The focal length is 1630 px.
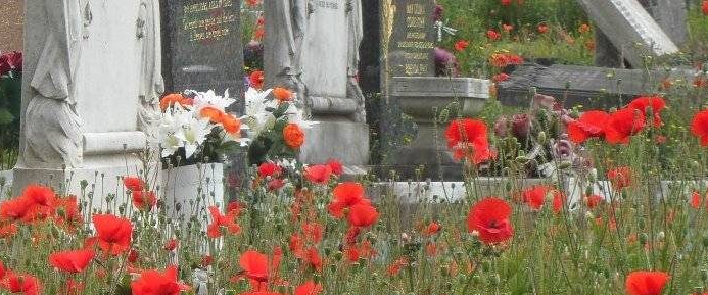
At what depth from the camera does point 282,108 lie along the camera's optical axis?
954cm

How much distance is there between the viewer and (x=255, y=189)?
645cm

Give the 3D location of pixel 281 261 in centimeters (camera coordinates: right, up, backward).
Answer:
(-21, -34, -483)

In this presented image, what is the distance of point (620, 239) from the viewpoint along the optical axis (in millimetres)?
4596

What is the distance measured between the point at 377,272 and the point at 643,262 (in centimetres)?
79

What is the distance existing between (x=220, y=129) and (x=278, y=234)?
3.21 metres

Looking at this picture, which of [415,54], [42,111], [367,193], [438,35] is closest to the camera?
[42,111]

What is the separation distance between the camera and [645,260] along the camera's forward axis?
4.52 metres

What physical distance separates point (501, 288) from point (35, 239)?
141 centimetres

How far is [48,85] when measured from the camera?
7.74 m

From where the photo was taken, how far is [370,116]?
13.1 m

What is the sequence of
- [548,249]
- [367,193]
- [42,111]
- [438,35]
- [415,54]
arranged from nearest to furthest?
[548,249] < [42,111] < [367,193] < [415,54] < [438,35]

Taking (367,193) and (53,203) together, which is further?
(367,193)

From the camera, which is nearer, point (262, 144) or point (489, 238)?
point (489, 238)

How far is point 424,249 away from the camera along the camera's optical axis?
14.4 ft

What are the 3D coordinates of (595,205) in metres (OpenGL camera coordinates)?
(0.74, -0.18, -4.99)

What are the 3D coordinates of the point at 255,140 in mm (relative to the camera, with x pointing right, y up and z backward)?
(-559, 41, -9300)

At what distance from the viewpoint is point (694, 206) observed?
493 cm

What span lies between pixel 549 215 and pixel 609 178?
22cm

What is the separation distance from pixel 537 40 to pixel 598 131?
16350mm

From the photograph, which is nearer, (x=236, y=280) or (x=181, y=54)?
(x=236, y=280)

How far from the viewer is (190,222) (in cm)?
485

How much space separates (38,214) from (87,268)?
20 cm
